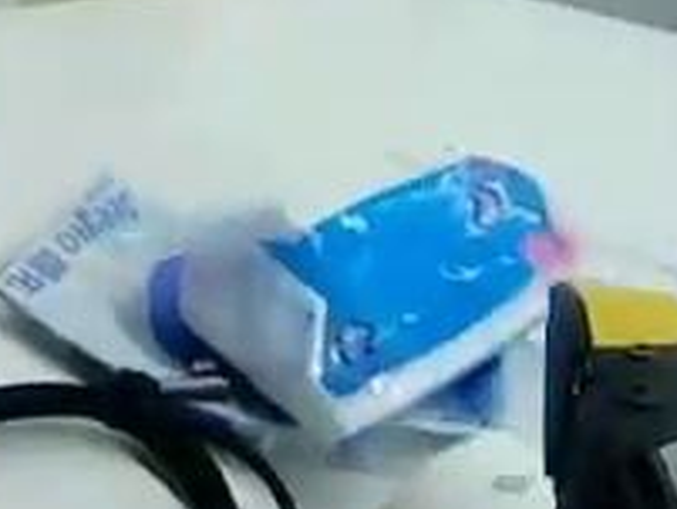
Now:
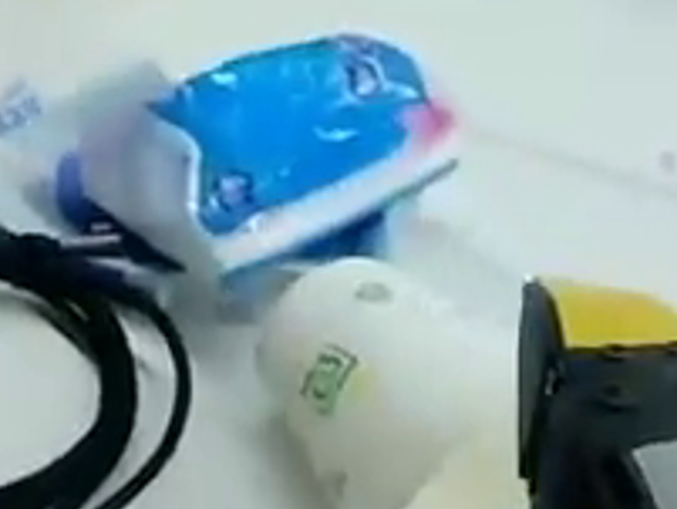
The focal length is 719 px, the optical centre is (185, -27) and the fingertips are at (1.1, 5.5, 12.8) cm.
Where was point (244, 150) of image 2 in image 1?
[367, 298]
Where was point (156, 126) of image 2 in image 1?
[279, 276]
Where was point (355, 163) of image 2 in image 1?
[480, 308]
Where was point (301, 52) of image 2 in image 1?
[428, 184]
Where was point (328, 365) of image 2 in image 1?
out of view
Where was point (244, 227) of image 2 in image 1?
[367, 388]
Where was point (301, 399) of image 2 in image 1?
out of view
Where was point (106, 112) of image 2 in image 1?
[216, 241]
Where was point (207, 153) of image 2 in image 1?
[332, 307]
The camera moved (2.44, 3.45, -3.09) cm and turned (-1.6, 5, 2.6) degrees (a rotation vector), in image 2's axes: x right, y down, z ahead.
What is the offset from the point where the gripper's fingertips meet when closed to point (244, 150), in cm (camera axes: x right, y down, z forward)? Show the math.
Match in image 1: (367, 298)
Lens distortion: too large to triangulate
Depth ≈ 24.2 cm
Right of the camera = (x - centre x) × depth / focal length = (244 - 185) × 24.2 / 719 = 2.0 cm
Down from the camera = (y - centre y) × depth / focal length = (150 - (-27)) × 24.2 / 719 = 6.0 cm
Offset = (right, down, depth) - fingertips = (2.0, 6.0, 24.2) - (1.1, 5.5, 12.8) = (0.9, 0.5, 11.4) cm
Between the fingers? no
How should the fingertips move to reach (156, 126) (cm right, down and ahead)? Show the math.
Match in image 1: (279, 276)
Lens distortion: too large to triangulate
Depth ≈ 25.2 cm
Right of the camera = (x - centre x) × depth / focal length = (156 - 185) × 25.2 / 719 = -1.0 cm
Down from the camera = (y - centre y) × depth / focal length = (126 - (-27)) × 25.2 / 719 = 5.4 cm
Offset = (right, down, depth) - fingertips = (-1.0, 5.4, 25.2) - (1.1, 5.5, 12.8) = (-2.1, -0.1, 12.4) cm
Between the fingers? no
